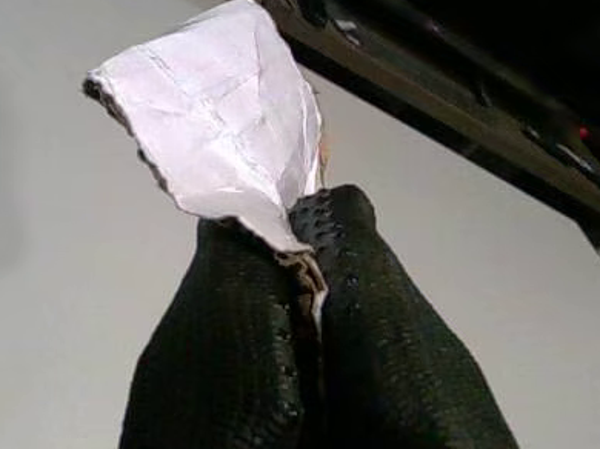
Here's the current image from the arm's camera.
- the crumpled white paper scrap @ 213,123 observed depth (cm): 9
- point 283,251 ↔ the crumpled white paper scrap @ 213,123 distance (cm): 3
- camera depth of point 191,33 (cm): 10
